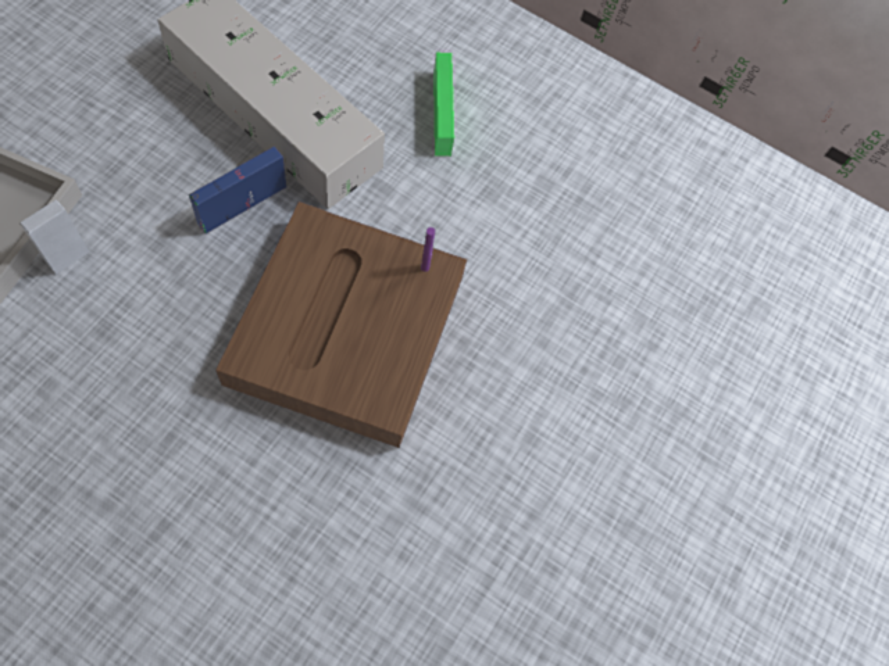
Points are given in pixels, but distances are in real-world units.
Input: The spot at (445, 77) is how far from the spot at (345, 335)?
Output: 249 mm.
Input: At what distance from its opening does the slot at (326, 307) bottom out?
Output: 7 mm.
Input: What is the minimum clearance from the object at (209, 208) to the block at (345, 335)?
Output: 32 mm.
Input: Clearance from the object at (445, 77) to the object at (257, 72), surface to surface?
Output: 45 mm.
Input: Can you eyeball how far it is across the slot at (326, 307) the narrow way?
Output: 22 mm.
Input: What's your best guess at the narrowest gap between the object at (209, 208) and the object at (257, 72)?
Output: 9 mm.
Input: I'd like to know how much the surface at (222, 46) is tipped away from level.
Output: 0 deg.
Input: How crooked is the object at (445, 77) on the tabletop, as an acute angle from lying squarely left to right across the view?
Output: 89 deg.
